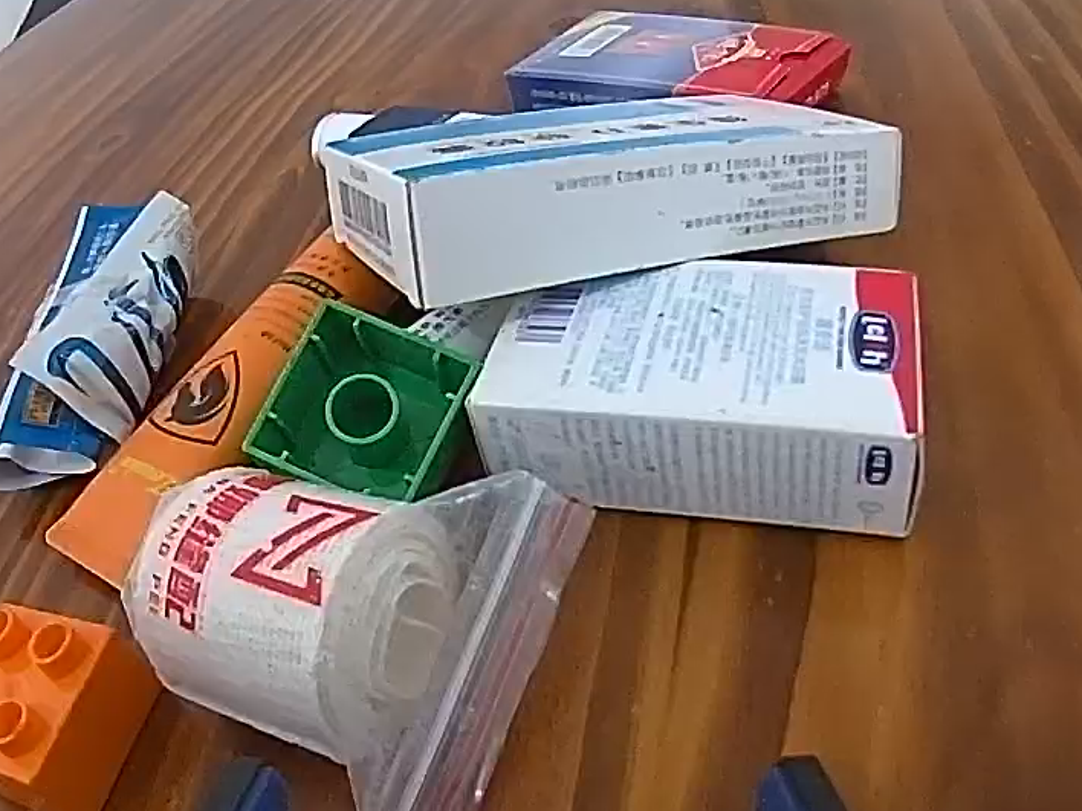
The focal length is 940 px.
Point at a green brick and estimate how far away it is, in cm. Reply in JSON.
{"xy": [367, 402], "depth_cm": 16.3}
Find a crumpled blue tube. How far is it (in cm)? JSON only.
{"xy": [110, 323], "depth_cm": 20.4}
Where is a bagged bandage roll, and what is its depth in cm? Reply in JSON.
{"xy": [306, 614], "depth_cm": 12.2}
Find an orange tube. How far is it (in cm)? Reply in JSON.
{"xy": [202, 408], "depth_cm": 18.5}
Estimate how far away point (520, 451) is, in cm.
16.2
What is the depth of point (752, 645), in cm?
14.8
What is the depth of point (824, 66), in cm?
21.7
